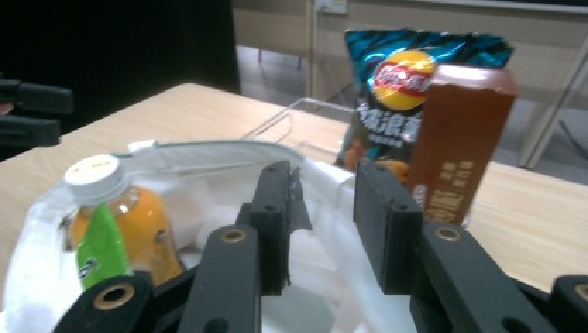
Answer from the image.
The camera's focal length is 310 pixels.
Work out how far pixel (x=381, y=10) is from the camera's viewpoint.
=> 141.6 cm.
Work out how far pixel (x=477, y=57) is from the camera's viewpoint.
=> 26.0 cm.
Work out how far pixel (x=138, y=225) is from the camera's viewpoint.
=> 19.7 cm.
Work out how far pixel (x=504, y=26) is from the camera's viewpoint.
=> 122.4 cm.
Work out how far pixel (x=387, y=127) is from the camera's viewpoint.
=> 30.9 cm.
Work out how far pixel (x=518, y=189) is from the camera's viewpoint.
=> 40.7 cm.
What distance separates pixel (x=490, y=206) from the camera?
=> 38.3 cm.
